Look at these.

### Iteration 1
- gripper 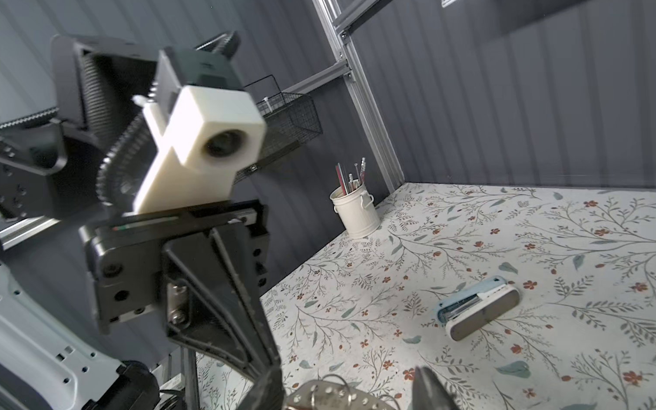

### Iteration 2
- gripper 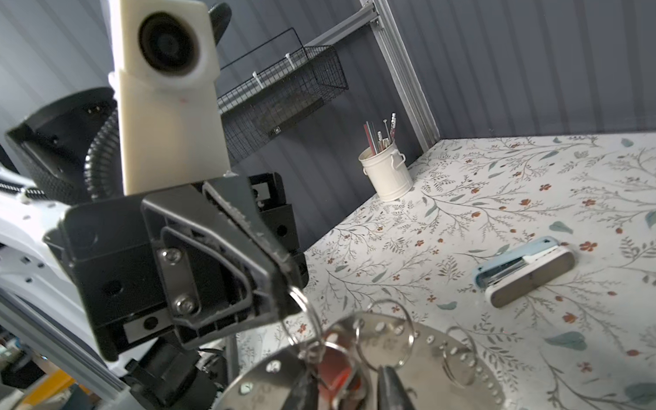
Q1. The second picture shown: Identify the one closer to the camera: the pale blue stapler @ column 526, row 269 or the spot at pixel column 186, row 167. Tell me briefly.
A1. The spot at pixel column 186, row 167 is nearer.

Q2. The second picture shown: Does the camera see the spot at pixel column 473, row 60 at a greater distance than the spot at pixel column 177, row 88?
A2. yes

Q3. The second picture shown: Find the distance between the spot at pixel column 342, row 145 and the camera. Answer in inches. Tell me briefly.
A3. That's 31.9 in.

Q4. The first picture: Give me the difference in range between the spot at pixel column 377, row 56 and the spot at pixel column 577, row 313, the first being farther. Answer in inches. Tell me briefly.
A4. Roughly 18.7 in farther from the camera.

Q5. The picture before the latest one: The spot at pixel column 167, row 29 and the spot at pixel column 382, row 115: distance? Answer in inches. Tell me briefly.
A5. Straight line: 22.4 in.

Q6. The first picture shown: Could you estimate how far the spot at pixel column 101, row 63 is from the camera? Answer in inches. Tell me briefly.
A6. It's about 7.1 in away.

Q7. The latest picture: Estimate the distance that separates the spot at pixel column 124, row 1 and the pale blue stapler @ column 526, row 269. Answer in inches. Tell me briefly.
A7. I get 15.2 in.

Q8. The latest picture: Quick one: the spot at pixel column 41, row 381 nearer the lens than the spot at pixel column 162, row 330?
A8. no

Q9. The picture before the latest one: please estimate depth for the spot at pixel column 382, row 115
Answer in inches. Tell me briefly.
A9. Maybe 35.3 in.

